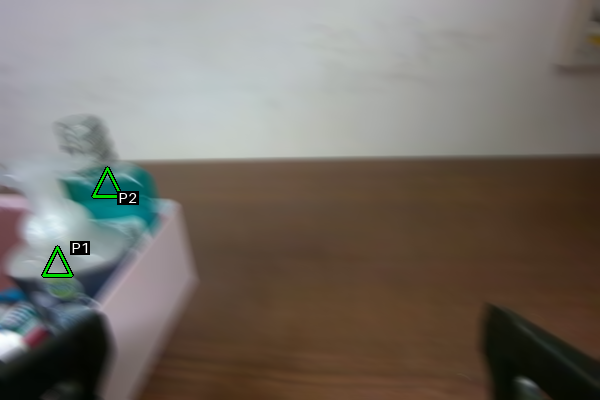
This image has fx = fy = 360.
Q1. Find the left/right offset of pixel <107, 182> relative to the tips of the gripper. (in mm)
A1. 135 millimetres to the left

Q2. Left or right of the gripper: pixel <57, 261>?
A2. left

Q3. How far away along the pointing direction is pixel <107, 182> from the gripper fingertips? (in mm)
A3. ~181 millimetres

